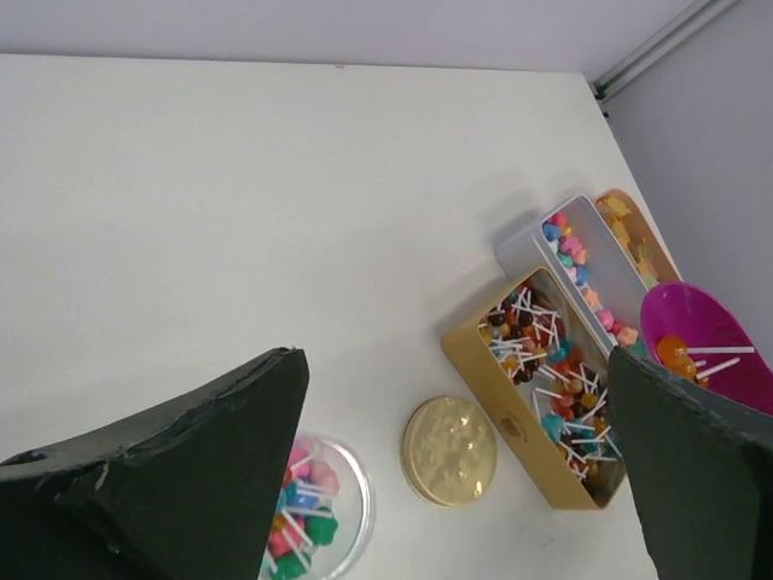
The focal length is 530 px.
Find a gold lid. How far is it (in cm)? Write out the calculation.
Location: (449, 446)
Edges: (449, 398), (449, 506)
Apparent span = 506 − 398 = 108 px
Actual span ≈ 8.1 cm
Distance = focal length × actual span ÷ apparent span = 530 × 8.1 ÷ 108 = 39.8 cm
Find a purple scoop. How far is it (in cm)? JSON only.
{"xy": [680, 311], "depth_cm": 26.9}
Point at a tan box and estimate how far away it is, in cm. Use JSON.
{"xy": [468, 351], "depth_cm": 42.3}
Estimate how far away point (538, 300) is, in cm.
50.5
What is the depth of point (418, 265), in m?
0.46
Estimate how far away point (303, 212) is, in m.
0.41
